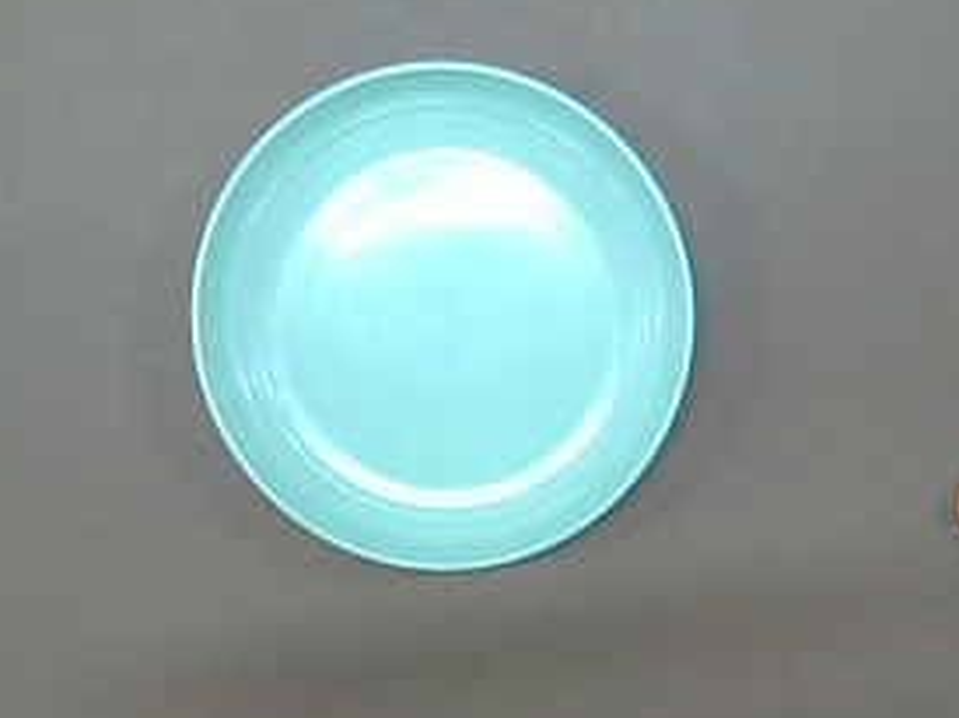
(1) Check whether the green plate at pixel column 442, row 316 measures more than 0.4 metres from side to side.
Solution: no
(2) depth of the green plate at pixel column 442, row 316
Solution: 21.7 inches
